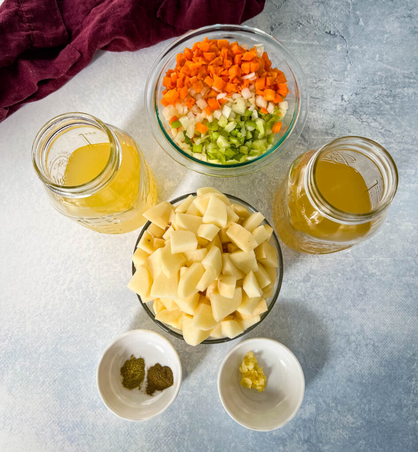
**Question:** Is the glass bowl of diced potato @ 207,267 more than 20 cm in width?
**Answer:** No.

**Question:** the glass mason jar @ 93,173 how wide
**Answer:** Approx. 10.3 cm.

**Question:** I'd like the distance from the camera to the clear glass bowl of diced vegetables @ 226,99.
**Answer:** Approx. 48.0 cm.

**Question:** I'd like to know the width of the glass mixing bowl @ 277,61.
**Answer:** Approx. 17.8 cm.

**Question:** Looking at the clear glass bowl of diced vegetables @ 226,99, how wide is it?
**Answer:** Approx. 17.1 cm.

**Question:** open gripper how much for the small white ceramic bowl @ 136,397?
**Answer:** Approx. 9.3 cm.

